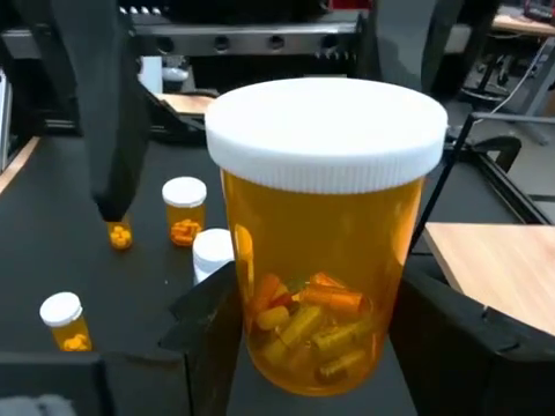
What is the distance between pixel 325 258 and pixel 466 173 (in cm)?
63.3

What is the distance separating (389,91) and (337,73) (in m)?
0.081

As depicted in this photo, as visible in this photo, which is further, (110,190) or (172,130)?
(172,130)

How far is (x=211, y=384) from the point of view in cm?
6.9

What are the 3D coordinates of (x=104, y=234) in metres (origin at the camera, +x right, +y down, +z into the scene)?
(-0.197, 0.030, 0.423)

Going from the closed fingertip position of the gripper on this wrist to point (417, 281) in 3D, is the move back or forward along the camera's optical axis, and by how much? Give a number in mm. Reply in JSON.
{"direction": "back", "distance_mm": 21}

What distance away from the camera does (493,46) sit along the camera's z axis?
2681 mm

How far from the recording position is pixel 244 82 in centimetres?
15.6

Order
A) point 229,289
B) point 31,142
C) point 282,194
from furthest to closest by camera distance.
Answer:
point 31,142, point 229,289, point 282,194

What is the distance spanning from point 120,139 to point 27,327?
31.8cm

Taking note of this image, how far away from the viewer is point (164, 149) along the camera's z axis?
22.37 inches

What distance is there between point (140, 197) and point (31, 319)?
0.191m

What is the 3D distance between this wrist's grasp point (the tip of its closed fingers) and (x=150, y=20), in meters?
0.106

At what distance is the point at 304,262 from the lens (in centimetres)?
6.8

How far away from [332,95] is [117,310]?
34.0 centimetres

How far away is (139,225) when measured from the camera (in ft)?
1.437

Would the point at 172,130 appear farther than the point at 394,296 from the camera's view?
Yes

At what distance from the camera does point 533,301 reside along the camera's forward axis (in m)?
0.354

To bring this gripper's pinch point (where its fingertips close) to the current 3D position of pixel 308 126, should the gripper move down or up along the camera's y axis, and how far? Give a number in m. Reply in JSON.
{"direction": "up", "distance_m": 0.032}

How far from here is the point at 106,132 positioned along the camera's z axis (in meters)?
0.092

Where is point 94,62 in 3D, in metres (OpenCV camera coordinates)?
(-0.051, -0.041, 0.104)

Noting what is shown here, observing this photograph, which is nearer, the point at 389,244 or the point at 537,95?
the point at 389,244

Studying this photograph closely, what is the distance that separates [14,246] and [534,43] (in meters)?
3.243

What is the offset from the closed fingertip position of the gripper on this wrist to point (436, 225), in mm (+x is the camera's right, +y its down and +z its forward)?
(171, 1, 317)

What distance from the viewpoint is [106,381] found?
3.5 centimetres

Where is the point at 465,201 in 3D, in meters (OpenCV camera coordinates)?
(0.279, -0.009, 0.556)

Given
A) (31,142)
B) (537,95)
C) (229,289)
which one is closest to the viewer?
(229,289)
